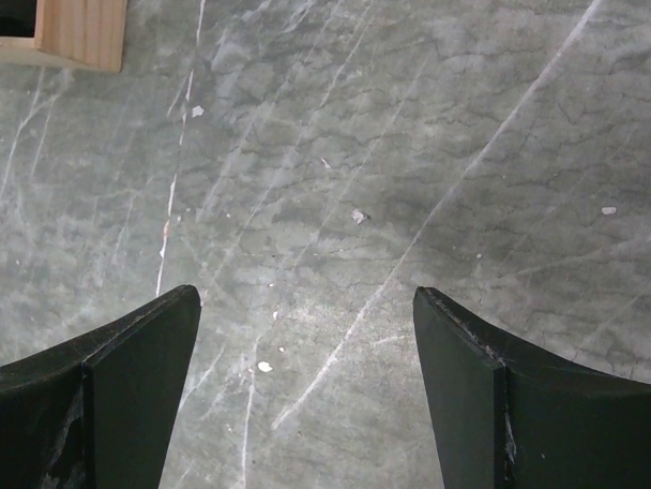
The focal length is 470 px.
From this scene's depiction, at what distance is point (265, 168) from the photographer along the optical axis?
0.769ft

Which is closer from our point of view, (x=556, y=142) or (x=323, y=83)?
(x=556, y=142)

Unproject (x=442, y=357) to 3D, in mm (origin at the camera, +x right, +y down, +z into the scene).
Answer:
(29, 28, 115)

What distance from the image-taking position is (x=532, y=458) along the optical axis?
0.07 meters

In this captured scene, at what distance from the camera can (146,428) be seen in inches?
4.21

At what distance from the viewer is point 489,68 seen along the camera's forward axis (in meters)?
0.18

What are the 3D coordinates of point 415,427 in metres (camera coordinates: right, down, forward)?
(0.040, 0.081, 0.206)

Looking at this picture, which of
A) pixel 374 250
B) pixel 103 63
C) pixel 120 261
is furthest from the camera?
pixel 120 261

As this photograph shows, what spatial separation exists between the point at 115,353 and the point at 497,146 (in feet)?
0.50

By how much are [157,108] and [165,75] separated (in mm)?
19

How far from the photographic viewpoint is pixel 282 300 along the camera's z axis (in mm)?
235

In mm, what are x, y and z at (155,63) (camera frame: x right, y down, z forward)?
(-98, -104, 265)

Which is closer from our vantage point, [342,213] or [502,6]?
[502,6]

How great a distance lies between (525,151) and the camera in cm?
17.7

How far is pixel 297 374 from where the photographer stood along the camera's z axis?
0.23m

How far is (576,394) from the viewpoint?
2.35 inches

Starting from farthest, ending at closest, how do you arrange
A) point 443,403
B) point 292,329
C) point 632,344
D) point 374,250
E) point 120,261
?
point 120,261 > point 292,329 > point 374,250 > point 632,344 > point 443,403

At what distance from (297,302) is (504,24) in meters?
0.15

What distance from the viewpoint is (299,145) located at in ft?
0.73

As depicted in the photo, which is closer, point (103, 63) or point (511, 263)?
point (511, 263)

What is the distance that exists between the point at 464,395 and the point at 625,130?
121mm

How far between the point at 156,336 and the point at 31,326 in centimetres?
29.8
